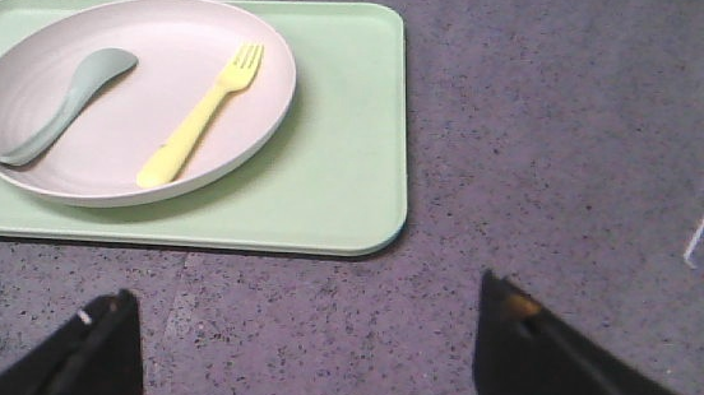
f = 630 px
What's the sideways correction so the jaws line up with the plate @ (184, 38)?
1. right by 3.7 inches 2. left by 3.7 inches

2. left by 3.7 inches

Where's the fork relative to the claw, left or right?
1. right 2. left

2. left

How much approach distance remains between the fingertips and the fork?
1. 50.0 inches 2. 11.0 inches 3. 30.2 inches 4. 18.3 inches

2. 11.0 inches

Estimate how far from the lens the plate is.
1. 20.2 inches 2. 9.6 inches

1. 20.2 inches

